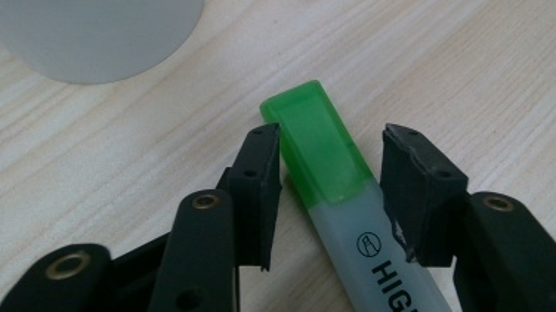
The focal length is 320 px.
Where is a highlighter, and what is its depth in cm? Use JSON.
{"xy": [388, 284], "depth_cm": 9.1}
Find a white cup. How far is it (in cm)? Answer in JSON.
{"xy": [93, 15], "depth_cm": 9.8}
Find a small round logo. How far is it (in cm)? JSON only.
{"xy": [368, 241], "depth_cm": 9.5}
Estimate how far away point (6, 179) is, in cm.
11.2
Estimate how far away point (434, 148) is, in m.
0.078
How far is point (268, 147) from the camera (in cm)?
8.1
